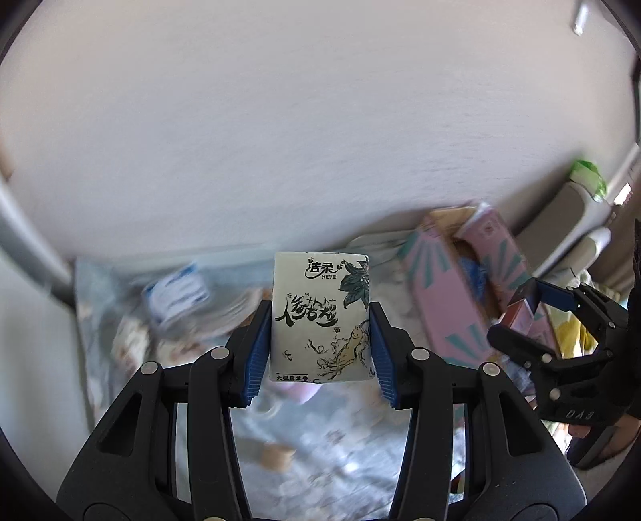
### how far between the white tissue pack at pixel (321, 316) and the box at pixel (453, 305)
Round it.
The white tissue pack at pixel (321, 316) and the box at pixel (453, 305) sit about 9 in from each other.

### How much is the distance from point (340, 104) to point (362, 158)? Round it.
The vector from point (340, 104) to point (362, 158) has a length of 3 in.

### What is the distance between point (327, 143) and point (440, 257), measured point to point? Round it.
A straight line from point (327, 143) to point (440, 257) would be 8 in long.

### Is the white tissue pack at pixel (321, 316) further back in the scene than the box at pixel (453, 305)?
no

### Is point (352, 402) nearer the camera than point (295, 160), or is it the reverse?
Between point (352, 402) and point (295, 160), the one closer to the camera is point (295, 160).

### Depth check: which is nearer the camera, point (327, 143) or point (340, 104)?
Of point (327, 143) and point (340, 104), the camera is closer to point (340, 104).

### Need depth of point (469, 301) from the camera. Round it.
The estimated depth of point (469, 301) from the camera is 10 in.

